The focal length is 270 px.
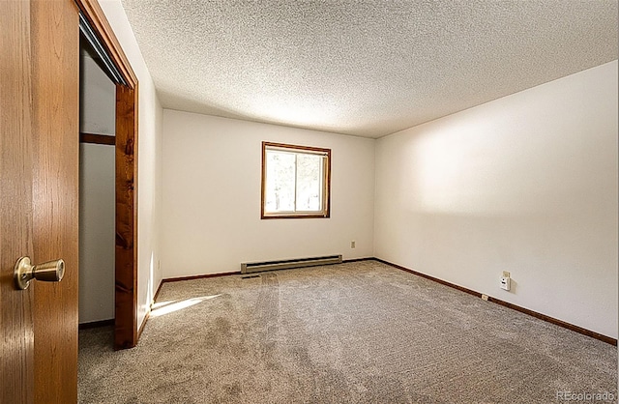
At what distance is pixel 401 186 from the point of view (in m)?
4.31

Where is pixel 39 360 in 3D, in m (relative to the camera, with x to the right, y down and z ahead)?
(-0.70, 0.41, 0.70)

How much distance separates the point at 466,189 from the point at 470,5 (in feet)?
7.26

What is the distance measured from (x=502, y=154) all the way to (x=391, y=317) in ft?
6.77

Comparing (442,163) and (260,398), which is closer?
(260,398)

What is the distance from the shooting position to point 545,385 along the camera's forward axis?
1.64 metres

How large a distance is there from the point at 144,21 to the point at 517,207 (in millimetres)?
3545

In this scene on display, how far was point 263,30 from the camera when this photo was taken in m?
1.82

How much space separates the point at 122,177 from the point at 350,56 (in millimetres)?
1910

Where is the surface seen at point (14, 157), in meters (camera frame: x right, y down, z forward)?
(-0.60, -0.09, 0.55)

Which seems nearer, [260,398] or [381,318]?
[260,398]

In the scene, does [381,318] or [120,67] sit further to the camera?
[381,318]

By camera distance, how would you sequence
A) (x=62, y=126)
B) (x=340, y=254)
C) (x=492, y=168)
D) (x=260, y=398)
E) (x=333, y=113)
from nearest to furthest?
(x=62, y=126) < (x=260, y=398) < (x=492, y=168) < (x=333, y=113) < (x=340, y=254)

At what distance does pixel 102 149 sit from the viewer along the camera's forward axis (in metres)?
2.29

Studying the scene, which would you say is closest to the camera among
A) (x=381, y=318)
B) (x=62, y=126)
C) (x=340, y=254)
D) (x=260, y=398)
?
(x=62, y=126)

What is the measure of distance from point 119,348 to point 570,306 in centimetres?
364

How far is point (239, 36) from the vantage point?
1895 millimetres

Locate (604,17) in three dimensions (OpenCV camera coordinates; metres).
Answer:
(1.77, -1.11, 1.63)

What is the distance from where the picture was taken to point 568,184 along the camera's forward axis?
2338mm

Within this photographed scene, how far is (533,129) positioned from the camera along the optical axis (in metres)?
2.58

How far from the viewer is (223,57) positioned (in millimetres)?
2184

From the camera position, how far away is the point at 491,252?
3.00 metres

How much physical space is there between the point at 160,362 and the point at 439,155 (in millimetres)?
3727
